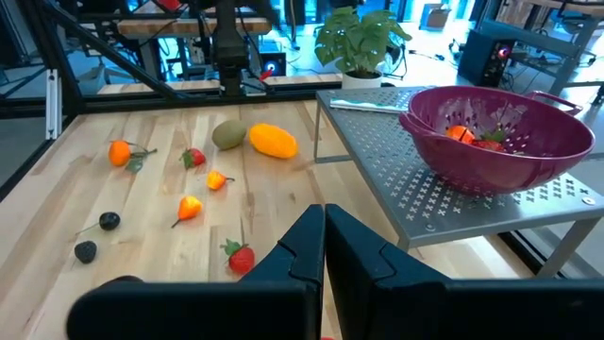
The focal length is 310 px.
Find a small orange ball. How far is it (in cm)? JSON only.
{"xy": [120, 147], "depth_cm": 54.1}
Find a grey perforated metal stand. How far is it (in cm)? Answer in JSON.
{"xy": [437, 215], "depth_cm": 27.4}
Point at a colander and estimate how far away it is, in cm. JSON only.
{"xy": [548, 142], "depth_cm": 29.3}
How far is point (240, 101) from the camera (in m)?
0.776
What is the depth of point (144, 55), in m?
1.628
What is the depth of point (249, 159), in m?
0.580
